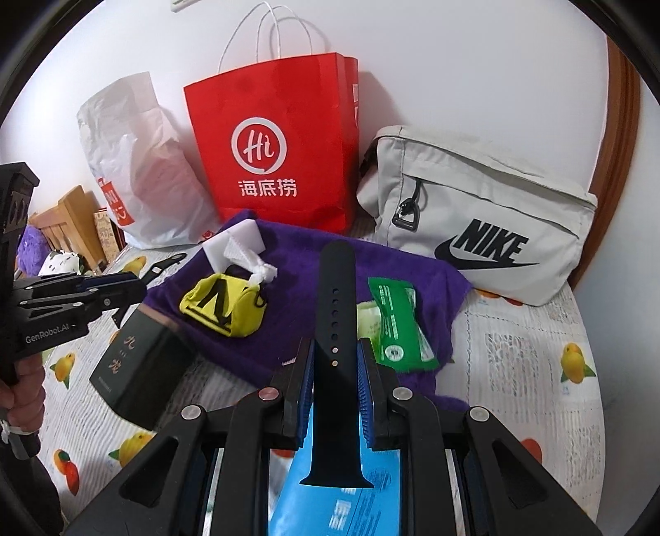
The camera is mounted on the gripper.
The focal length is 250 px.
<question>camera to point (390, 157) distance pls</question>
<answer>28.2 cm</answer>
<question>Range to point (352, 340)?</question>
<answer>11.6 cm</answer>
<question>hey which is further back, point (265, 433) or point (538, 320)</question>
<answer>point (538, 320)</answer>
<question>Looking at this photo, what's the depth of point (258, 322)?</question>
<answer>27.6 cm</answer>
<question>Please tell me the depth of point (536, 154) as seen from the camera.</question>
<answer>30.2 cm</answer>
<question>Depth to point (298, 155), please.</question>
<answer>29.8 cm</answer>
